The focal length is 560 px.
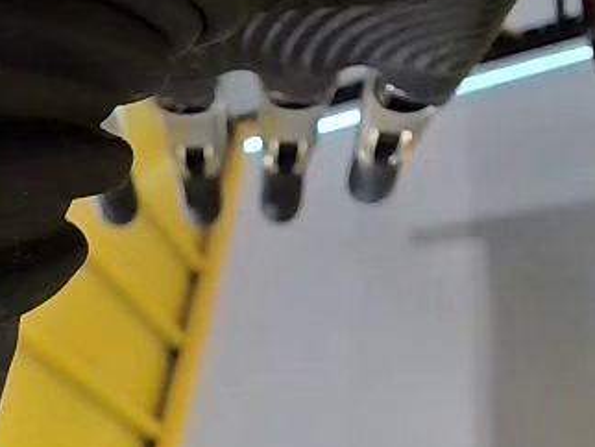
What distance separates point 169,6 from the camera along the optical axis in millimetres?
63

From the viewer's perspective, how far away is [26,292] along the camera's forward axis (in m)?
0.061

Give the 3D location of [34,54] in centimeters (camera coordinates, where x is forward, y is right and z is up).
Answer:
(5.3, -2.5, 1.6)

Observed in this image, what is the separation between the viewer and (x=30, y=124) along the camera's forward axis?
57 mm

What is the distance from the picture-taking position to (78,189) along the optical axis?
63 millimetres

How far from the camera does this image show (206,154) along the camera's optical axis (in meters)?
0.165

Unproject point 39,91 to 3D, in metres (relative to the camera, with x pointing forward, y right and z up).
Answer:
(0.056, -0.026, 0.014)

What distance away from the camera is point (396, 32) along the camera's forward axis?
101 millimetres

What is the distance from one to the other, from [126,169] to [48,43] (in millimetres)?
21

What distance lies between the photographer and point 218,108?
160 millimetres

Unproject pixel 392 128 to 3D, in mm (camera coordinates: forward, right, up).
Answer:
(166, 25, 26)

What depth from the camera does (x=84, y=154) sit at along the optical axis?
62 mm

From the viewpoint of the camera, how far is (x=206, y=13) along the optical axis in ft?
0.221
